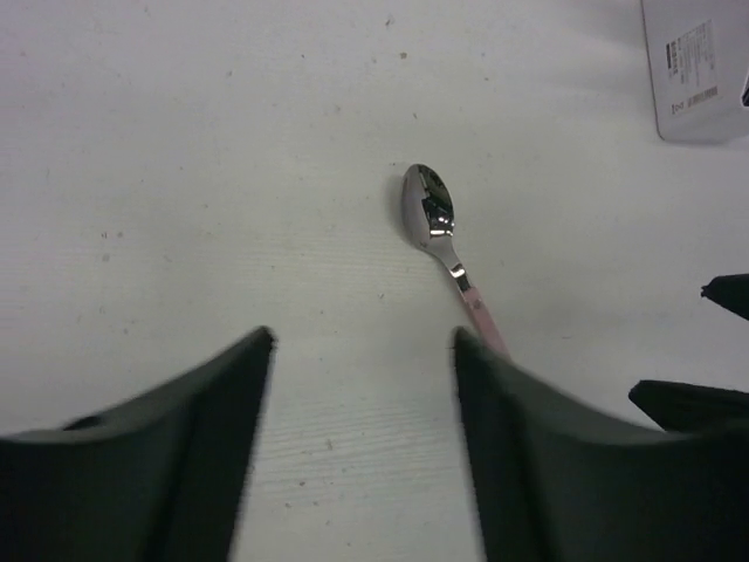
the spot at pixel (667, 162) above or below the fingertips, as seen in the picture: above
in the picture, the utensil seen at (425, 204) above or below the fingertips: above
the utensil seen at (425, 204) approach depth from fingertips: 0.167 m
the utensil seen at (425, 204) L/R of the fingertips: right
